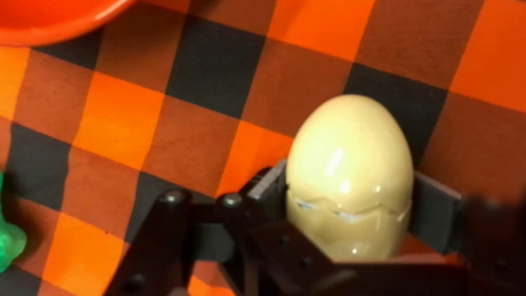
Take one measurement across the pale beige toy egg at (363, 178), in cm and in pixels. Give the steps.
True size: about 4.8 cm
Opposite edges: (285, 178), (414, 178)
Apparent size = 414 - 285 = 129 px
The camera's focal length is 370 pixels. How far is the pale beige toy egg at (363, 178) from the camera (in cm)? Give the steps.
Depth = focal length * true size / apparent size = 370 * 4.8 / 129 = 13.8 cm
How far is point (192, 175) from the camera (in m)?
0.194
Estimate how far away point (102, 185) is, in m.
0.205
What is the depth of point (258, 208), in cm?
11.9
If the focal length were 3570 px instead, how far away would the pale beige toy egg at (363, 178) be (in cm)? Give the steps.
Depth = focal length * true size / apparent size = 3570 * 4.8 / 129 = 132.8 cm
